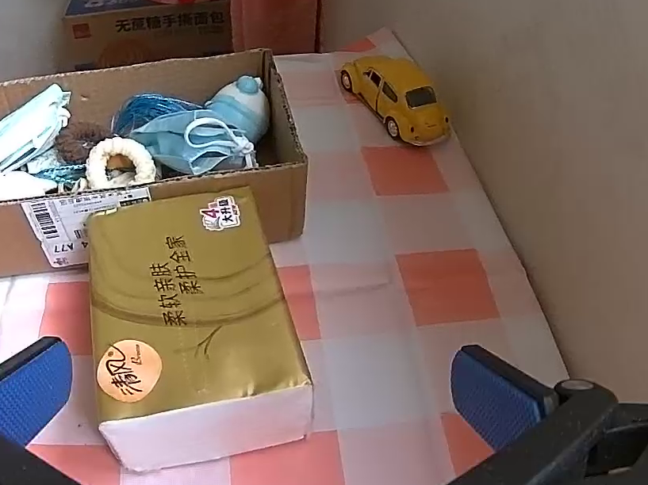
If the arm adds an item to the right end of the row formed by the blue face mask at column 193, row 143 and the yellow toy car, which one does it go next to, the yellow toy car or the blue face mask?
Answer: the yellow toy car
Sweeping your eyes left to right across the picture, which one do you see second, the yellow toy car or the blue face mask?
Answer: the yellow toy car
